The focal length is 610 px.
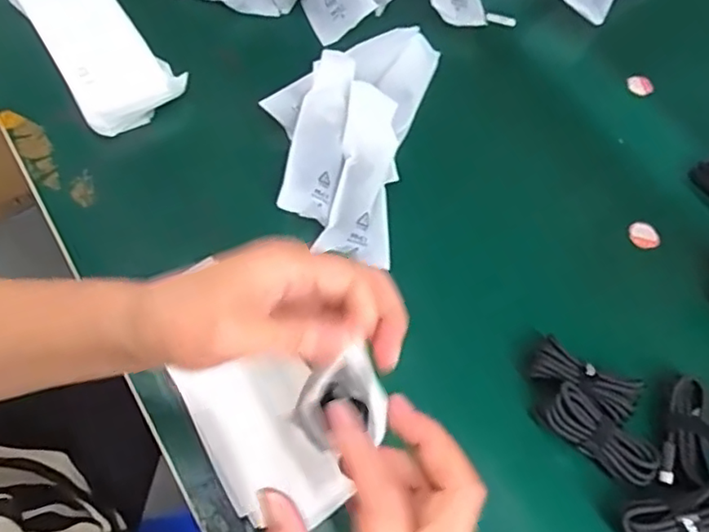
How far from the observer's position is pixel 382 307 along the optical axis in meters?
0.291

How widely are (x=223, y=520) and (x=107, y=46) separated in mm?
394

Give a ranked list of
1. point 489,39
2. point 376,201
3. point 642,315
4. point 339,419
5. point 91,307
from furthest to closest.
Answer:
point 489,39 > point 642,315 > point 376,201 > point 91,307 > point 339,419

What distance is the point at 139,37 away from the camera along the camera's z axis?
20.91 inches

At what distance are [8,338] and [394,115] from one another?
1.081 ft

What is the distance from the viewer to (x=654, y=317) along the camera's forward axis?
51.5 centimetres

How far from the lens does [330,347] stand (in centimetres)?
28.0

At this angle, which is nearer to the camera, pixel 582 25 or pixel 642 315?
pixel 642 315

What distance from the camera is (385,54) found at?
0.532 metres

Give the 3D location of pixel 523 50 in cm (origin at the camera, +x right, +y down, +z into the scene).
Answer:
(17.0, -21.8, 61.1)

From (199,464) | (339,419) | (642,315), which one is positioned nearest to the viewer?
(339,419)

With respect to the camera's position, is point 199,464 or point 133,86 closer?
point 199,464

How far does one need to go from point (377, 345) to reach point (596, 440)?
8.27 inches

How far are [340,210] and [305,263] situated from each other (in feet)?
0.606

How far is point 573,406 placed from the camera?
0.416m

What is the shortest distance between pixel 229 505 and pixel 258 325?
17.6cm

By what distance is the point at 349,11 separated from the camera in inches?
22.61

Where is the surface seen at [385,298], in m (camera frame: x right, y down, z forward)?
(0.015, 0.015, 0.293)

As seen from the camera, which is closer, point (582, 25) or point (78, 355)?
point (78, 355)

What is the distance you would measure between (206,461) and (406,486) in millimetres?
174

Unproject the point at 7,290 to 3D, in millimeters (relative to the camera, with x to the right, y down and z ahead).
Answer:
(-192, 14, 331)

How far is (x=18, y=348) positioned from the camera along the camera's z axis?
316mm

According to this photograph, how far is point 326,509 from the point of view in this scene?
39.5 centimetres
